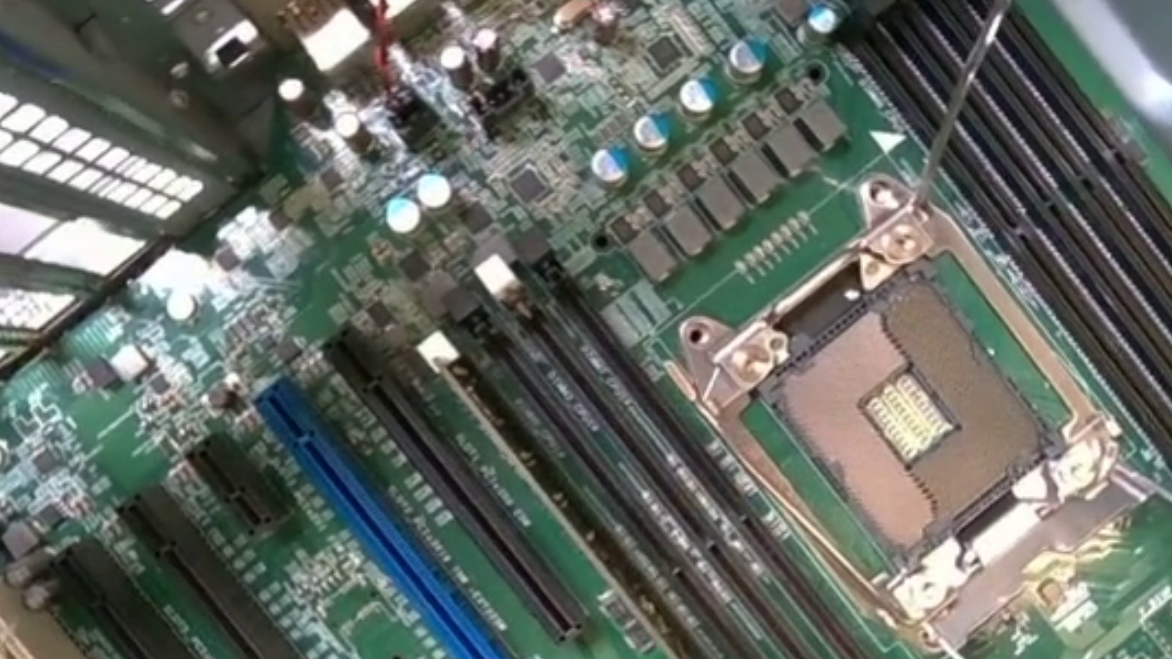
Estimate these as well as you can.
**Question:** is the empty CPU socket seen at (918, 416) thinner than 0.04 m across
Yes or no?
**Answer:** no

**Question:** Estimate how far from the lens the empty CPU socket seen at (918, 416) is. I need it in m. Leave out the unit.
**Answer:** 0.212

